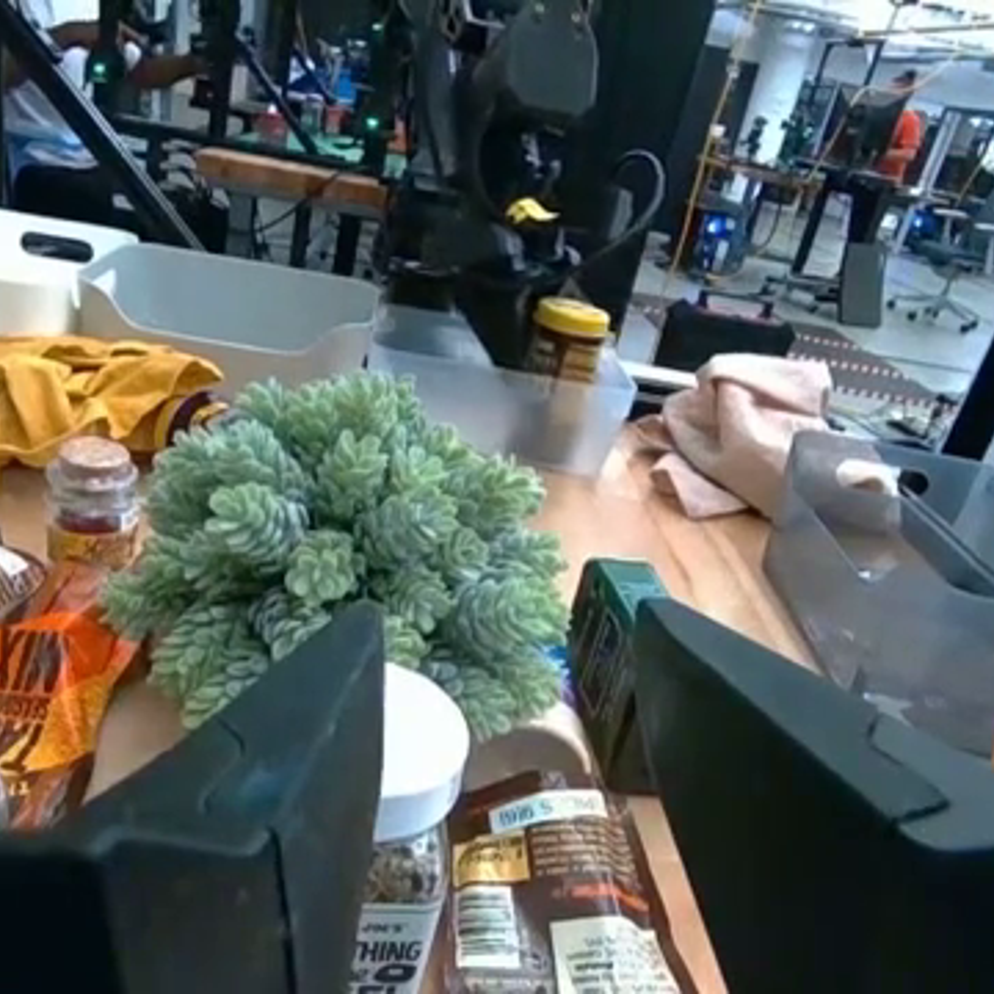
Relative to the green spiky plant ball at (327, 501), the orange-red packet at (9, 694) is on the left in the image.
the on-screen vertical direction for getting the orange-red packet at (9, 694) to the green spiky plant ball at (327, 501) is up
